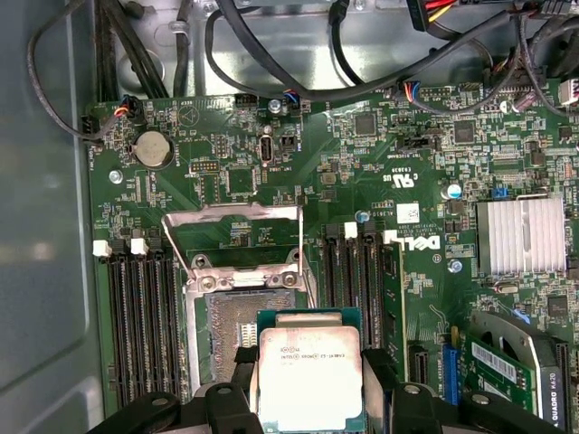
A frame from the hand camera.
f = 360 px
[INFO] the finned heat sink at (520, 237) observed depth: 19.9cm.
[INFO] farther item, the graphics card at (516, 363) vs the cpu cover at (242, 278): The cpu cover.
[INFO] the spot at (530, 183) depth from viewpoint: 20.9cm.
